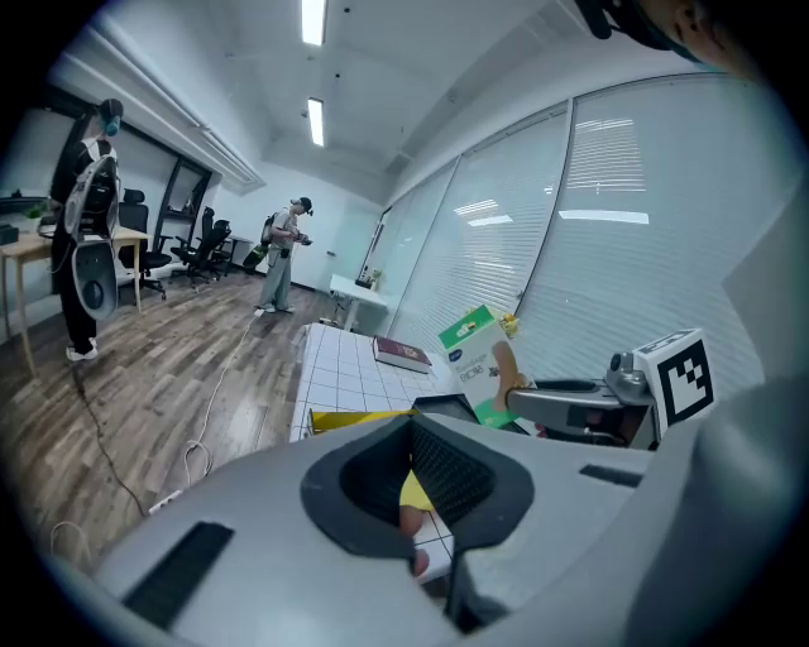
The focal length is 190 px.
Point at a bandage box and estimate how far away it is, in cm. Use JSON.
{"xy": [478, 354], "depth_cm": 19.2}
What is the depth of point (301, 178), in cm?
324.6
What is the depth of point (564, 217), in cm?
55.6
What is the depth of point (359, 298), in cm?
191.1
